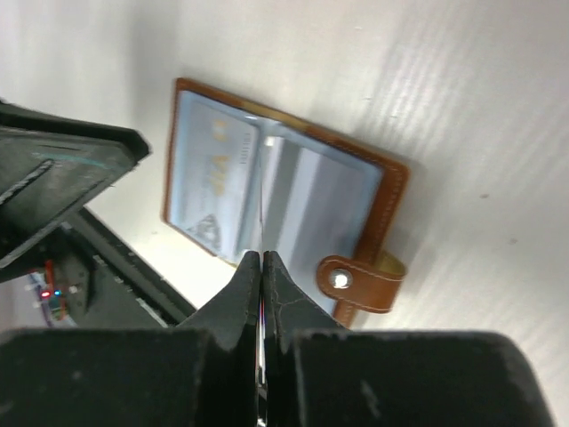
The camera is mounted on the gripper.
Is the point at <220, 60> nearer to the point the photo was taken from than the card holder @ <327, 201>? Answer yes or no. No.
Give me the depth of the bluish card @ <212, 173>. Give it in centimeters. I'd say 23.1 cm.
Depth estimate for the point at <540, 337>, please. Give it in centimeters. Looks like 16.1 cm.
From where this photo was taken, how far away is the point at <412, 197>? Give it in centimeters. About 17.7 cm from the camera.
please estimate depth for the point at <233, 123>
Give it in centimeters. It's 21.2 cm away.
